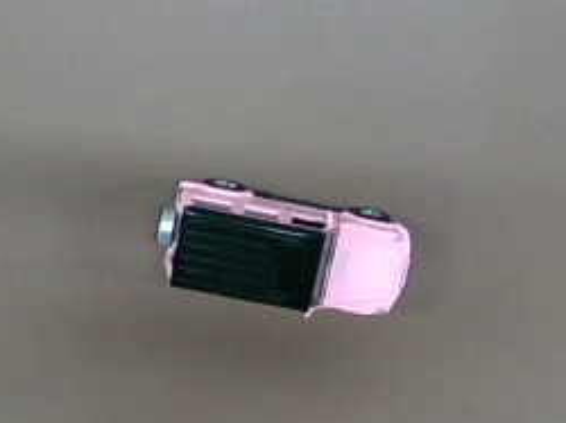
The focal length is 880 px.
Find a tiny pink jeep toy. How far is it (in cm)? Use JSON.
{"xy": [247, 245], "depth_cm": 42.9}
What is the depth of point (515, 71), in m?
0.46
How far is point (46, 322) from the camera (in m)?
0.49
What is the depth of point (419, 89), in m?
0.46
